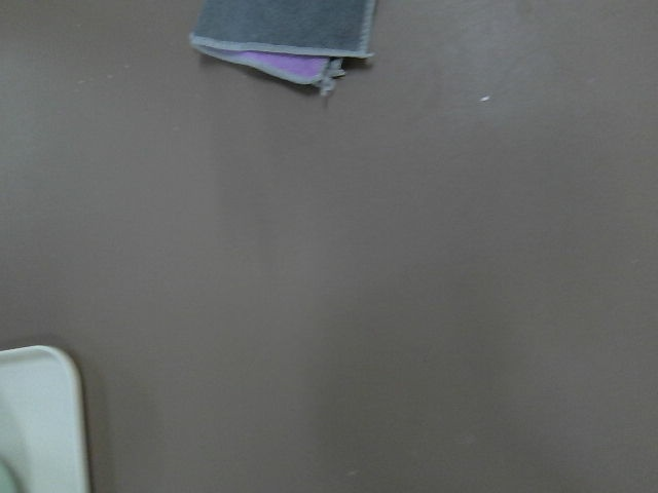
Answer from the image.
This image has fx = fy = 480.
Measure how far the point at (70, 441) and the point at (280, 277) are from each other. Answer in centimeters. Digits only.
21.2
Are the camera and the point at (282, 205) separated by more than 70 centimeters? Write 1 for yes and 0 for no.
0
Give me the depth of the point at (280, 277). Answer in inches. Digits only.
13.2
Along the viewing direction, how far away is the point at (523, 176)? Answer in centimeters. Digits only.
29.9
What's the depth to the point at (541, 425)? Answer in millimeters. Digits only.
287
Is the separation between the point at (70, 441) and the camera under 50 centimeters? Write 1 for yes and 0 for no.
1
